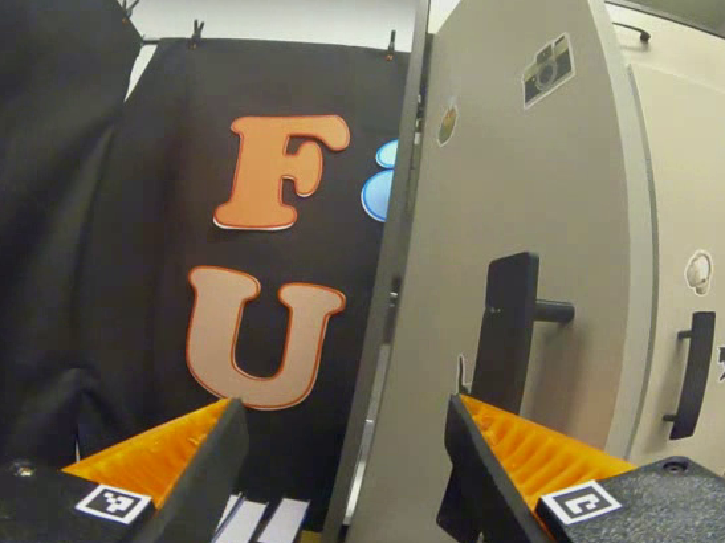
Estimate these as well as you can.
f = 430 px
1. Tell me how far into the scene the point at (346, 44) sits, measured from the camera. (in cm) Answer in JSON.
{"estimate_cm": 95.1}
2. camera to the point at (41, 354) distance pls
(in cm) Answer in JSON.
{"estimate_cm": 61.3}
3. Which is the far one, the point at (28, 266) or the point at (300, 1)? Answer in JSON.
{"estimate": "point at (300, 1)"}
